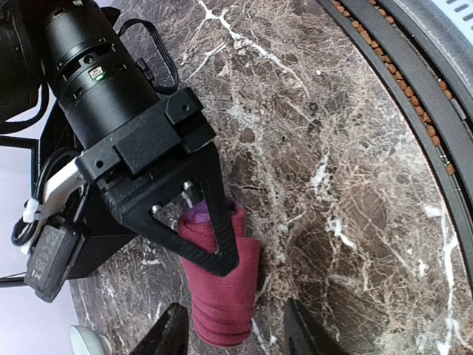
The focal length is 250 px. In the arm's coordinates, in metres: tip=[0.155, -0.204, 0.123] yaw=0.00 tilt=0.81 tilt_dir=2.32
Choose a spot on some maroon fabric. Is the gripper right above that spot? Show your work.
Maroon fabric: at (222, 299)
Going straight down, the gripper lands at: (320, 262)
Error right in the picture: about -0.041 m
Error up in the picture: about -0.015 m
Picture right, in the arm's axes = (cos(yaw), sin(yaw)) = (cos(0.00), sin(0.00)) = (1.000, 0.000)
Picture up, in the arm's axes = (-sin(yaw), cos(yaw)) = (0.000, 1.000)
Move = error right * picture right + error up * picture up = -0.041 * (1.000, 0.000) + (-0.015) * (0.000, 1.000) = (-0.041, -0.015) m
Goal = tip + move = (0.155, -0.204) + (-0.041, -0.015) = (0.114, -0.219) m
Length of the move = sqrt((-0.041)^2 + (-0.015)^2) = 0.044 m
Lined up (within 0.02 m)? 0.044 >= 0.02, so no
